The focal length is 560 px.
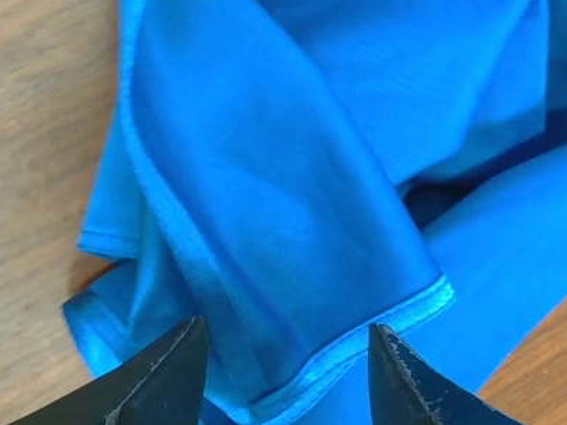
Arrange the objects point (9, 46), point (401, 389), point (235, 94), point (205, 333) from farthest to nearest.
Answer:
point (9, 46) → point (235, 94) → point (205, 333) → point (401, 389)

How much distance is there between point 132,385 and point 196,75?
0.323ft

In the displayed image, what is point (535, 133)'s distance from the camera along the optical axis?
0.22m

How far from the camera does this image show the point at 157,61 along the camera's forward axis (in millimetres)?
166

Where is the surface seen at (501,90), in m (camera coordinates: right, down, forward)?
(0.080, -0.045, 0.204)

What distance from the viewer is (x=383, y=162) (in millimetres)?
177

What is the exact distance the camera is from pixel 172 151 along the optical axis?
0.16 m

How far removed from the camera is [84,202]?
205 mm

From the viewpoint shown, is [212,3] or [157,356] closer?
[157,356]

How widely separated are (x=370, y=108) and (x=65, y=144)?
0.10 metres

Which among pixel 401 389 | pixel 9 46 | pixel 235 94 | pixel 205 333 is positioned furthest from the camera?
pixel 9 46

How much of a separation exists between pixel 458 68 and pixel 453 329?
102mm

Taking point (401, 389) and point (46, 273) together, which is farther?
point (46, 273)

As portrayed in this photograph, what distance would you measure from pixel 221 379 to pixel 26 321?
85 millimetres

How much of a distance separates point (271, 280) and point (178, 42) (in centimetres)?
7.4

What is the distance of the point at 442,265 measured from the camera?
0.19 metres

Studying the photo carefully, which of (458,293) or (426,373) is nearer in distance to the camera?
(426,373)

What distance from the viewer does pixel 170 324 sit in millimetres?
170

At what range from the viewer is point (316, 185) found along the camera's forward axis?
16.6 centimetres

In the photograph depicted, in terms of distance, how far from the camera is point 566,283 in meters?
0.25

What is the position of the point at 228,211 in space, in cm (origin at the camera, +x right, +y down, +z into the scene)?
(-1.6, 0.0, 16.4)

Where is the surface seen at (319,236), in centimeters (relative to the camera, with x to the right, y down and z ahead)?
(1.1, 0.7, 16.6)

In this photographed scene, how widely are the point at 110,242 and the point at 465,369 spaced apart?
6.17 inches
